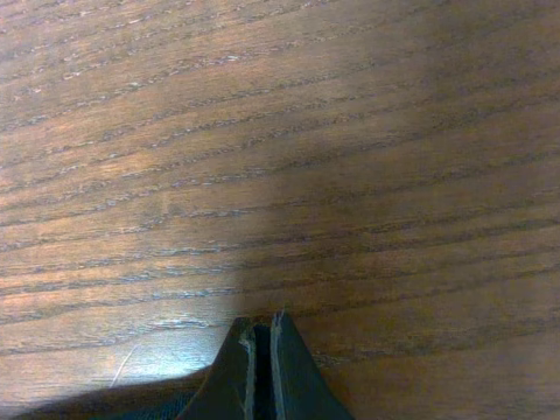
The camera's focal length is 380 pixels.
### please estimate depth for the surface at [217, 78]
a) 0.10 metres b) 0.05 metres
a

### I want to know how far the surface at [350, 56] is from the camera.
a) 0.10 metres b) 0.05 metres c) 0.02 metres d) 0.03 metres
a

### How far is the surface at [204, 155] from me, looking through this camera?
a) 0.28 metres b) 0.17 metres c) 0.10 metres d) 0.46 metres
c

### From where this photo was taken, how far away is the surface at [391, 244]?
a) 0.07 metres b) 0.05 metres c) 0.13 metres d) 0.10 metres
d

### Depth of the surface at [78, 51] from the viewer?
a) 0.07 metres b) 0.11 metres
b

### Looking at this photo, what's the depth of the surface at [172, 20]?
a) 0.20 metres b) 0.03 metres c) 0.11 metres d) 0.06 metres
c

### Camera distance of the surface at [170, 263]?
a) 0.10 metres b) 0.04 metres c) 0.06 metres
a

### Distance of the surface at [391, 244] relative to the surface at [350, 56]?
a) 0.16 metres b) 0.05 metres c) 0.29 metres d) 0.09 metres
b

